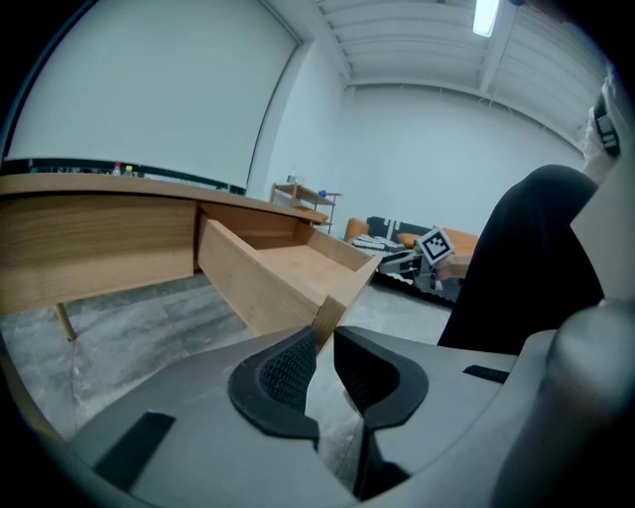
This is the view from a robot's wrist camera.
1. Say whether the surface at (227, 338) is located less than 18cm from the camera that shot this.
no
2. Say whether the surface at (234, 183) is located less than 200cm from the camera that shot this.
yes
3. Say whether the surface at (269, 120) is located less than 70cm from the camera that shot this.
no
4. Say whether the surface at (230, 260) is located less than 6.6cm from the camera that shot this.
no
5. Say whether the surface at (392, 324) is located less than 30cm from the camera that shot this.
no
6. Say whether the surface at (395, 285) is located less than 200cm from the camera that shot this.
yes
